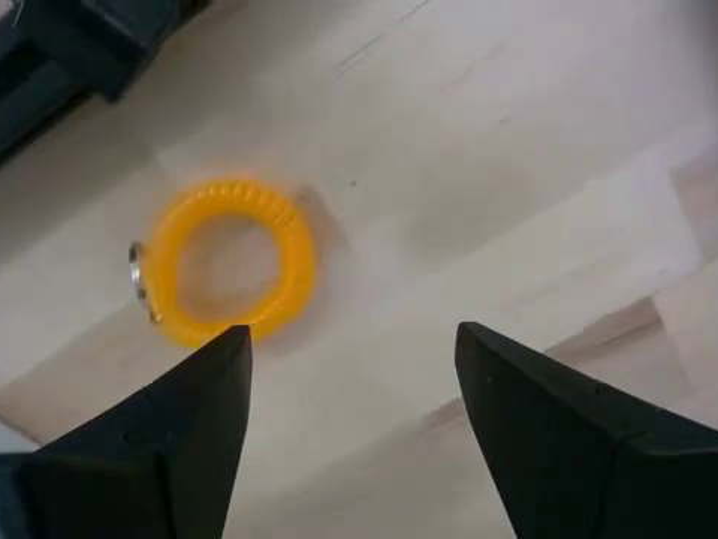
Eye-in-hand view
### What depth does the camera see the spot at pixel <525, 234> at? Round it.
15 cm

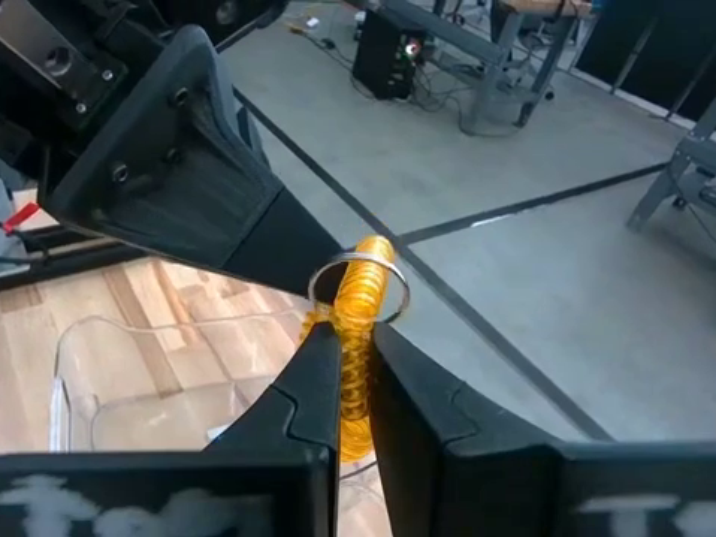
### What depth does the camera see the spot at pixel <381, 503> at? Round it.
43 cm

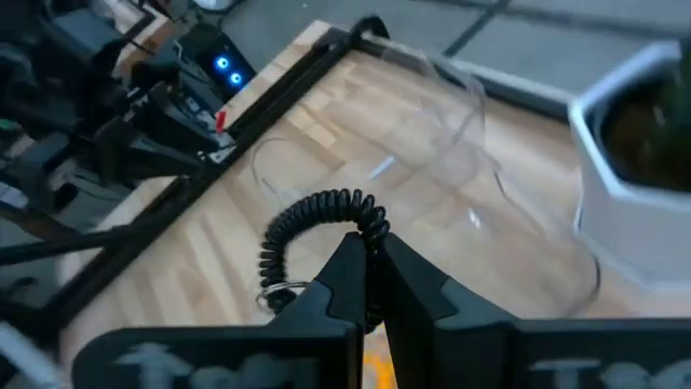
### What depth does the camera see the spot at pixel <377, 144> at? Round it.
51 cm

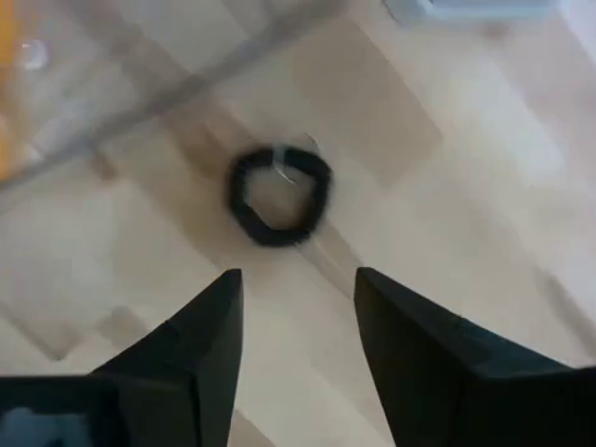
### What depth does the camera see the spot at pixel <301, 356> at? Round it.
21 cm

